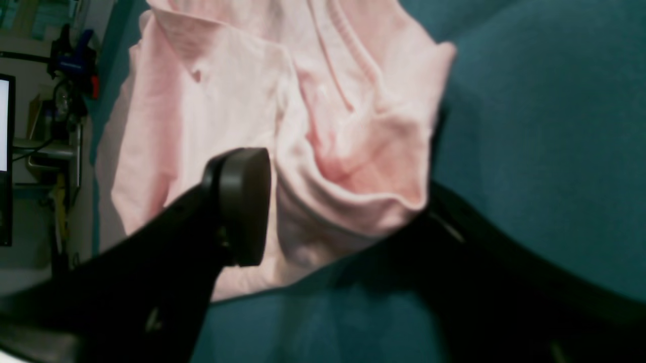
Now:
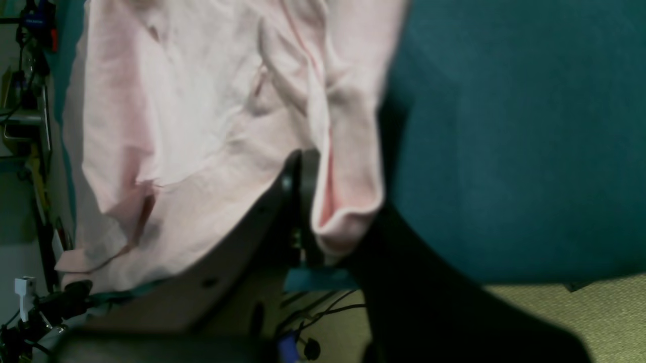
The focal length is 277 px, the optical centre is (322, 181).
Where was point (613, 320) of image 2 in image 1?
out of view
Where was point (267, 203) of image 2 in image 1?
on the gripper
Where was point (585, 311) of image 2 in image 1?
out of view
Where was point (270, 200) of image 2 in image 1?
on the gripper
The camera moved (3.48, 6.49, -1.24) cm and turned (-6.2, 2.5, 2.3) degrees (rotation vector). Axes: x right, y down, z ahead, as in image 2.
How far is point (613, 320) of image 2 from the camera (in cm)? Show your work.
Same point in image 1: out of view, so can't triangulate
Estimated depth: about 57.5 cm
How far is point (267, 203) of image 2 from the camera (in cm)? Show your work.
Same point in image 1: it moves with the camera, so can't triangulate
Estimated depth: about 8.5 cm
